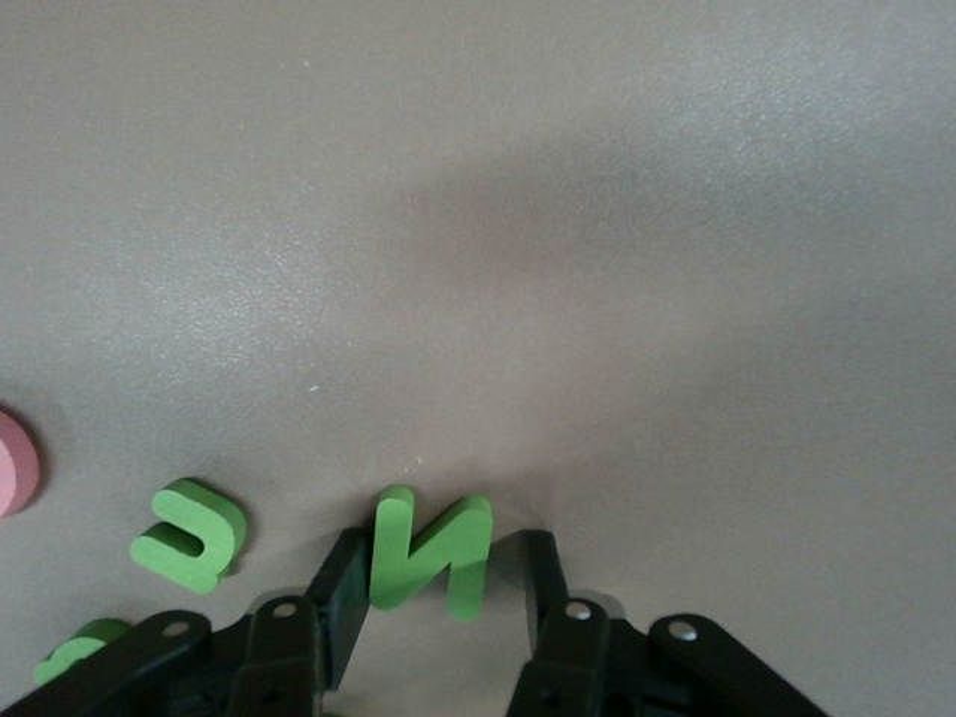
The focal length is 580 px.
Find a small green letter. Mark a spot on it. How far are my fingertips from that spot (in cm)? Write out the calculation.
Where the fingertips would meet: pixel (446, 583), depth ~ 16.4 cm
Small green letter: pixel (456, 541), depth ~ 14.8 cm
Forward = object depth - fingertip depth = 14.8 - 16.4 = -1.6 cm
Right of the fingertips ~ 0.4 cm
Down from the fingertips ~ -1.7 cm
Straight-line distance = sqrt(forward**2 + right**2 + down**2) = sqrt((-1.6)**2 + 0.4**2 + (-1.7)**2) = 2.4 cm
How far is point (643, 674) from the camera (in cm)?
10.5
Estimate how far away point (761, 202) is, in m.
0.142
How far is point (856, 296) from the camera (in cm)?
14.6
